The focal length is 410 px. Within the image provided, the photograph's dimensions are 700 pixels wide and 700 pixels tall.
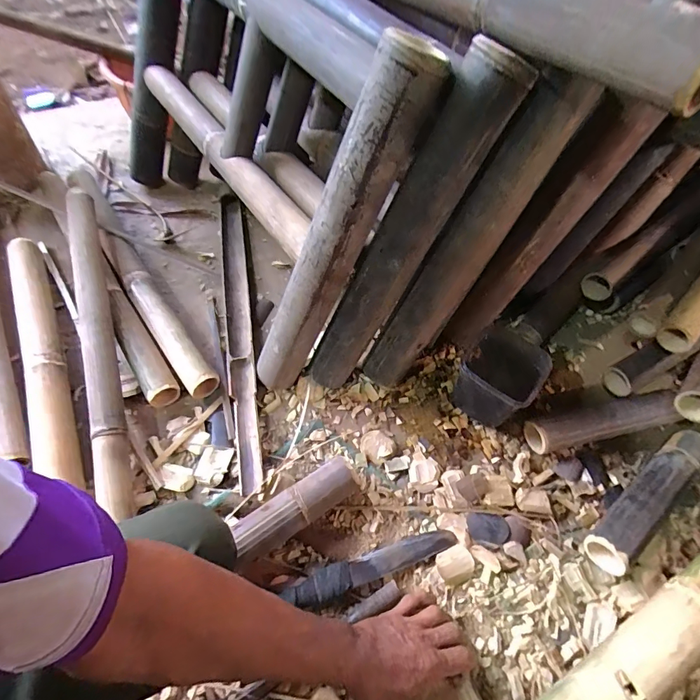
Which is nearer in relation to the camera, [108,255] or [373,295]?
[373,295]

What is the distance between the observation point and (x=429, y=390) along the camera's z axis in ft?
2.345

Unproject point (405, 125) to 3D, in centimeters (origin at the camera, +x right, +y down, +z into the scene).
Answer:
(5.7, -23.0, 42.3)

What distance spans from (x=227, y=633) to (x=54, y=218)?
88.0 centimetres

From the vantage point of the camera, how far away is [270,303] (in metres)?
0.798

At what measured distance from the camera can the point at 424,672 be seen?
1.389ft

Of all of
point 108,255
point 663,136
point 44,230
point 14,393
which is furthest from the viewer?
point 44,230

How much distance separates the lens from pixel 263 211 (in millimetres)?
596

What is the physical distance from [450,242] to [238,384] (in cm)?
39.5

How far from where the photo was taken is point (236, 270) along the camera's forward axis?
2.645 feet

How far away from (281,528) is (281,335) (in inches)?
10.48

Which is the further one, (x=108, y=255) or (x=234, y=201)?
(x=234, y=201)

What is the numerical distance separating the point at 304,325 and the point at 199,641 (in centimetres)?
38.4

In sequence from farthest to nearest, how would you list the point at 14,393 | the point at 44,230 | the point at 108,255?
1. the point at 44,230
2. the point at 108,255
3. the point at 14,393

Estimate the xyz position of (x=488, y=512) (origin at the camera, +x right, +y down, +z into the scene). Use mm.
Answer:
(203, 238, 602)

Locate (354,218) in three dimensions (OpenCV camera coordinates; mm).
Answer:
(5, -152, 476)

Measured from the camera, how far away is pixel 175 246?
0.856 metres

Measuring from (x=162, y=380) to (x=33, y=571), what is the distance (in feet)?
1.547

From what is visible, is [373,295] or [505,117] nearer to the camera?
[505,117]

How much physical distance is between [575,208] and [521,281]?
12.9 centimetres

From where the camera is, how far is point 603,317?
81.4 cm

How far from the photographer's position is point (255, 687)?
18.75 inches

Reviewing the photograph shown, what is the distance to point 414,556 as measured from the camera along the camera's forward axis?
22.27 inches
